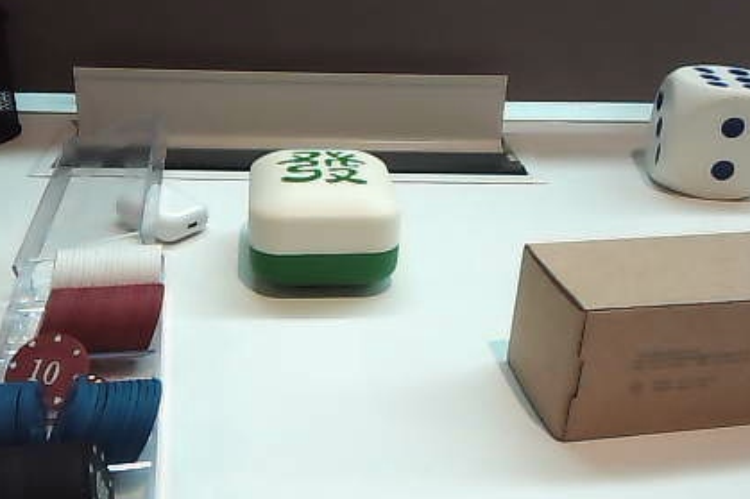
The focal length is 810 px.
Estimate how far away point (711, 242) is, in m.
0.39
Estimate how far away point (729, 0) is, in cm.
71.2
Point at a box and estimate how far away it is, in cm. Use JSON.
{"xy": [670, 333], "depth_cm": 34.4}
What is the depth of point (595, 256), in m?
0.38
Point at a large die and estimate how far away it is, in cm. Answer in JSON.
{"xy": [722, 118], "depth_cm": 58.2}
